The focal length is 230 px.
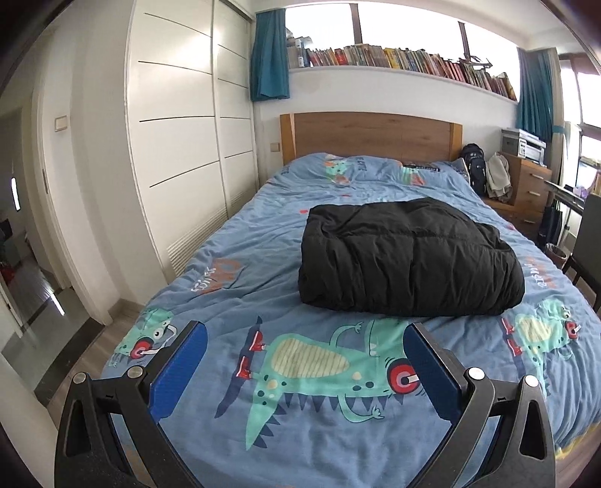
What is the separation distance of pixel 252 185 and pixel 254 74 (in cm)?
100.0

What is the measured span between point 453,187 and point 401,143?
586 mm

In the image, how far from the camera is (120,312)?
1.102m

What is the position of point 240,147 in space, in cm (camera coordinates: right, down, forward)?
(-48.6, -82.5, 158.0)

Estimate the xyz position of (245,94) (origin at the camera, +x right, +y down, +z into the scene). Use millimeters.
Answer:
(-484, -1323, 1519)

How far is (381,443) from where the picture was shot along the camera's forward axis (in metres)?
0.233

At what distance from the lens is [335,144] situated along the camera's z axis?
67.07 inches

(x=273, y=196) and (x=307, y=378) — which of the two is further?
(x=273, y=196)

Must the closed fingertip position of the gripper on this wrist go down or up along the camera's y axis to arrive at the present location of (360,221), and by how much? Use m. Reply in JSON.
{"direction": "up", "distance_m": 0.114}

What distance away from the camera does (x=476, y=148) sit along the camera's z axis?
54.20 inches

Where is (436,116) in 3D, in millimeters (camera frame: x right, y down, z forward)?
(1090, -1149, 1426)

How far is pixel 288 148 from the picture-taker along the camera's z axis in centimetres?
178.4

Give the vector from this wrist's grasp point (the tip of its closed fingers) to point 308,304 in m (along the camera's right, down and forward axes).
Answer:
(0.009, 0.066, 0.343)

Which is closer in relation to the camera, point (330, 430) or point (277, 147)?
point (330, 430)

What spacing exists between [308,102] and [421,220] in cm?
166.2

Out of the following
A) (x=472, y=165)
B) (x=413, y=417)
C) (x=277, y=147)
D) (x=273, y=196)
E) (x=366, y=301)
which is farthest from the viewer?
(x=277, y=147)

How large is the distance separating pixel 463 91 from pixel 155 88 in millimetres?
2191

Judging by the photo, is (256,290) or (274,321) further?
(256,290)

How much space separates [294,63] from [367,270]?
193.4 cm

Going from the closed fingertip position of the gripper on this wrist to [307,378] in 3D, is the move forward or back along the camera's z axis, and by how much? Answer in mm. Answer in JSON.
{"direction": "forward", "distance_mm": 214}

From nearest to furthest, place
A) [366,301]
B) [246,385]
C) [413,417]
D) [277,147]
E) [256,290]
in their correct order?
1. [413,417]
2. [246,385]
3. [366,301]
4. [256,290]
5. [277,147]

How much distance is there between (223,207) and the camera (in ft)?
4.670

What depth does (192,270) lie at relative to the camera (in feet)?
2.101

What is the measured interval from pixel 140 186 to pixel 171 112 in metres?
0.395

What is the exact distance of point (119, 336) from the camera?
0.942m

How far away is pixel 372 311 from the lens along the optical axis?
16.90 inches

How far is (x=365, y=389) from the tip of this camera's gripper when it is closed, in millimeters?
274
